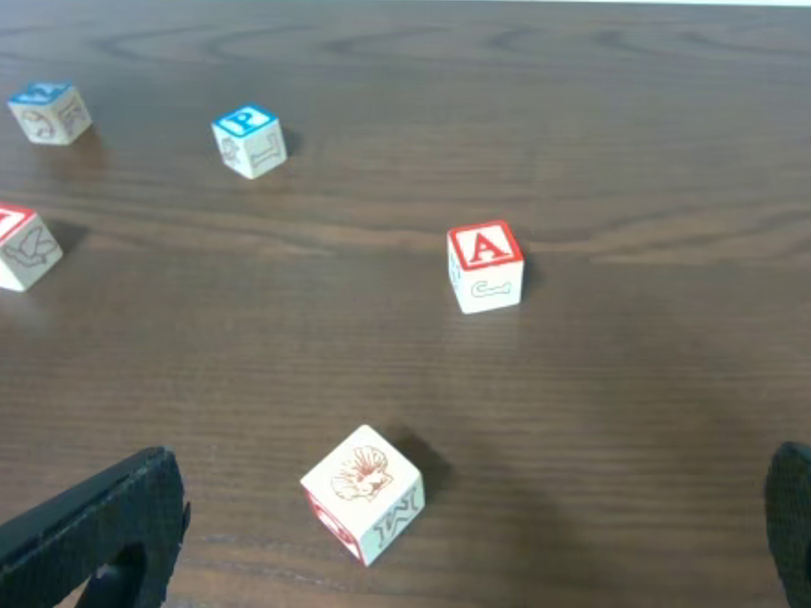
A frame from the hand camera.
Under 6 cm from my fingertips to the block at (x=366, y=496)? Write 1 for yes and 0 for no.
0

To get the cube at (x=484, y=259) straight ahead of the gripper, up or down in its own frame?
Down.

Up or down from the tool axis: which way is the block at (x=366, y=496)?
Down.

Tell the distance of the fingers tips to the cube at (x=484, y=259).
Around 0.19 m.

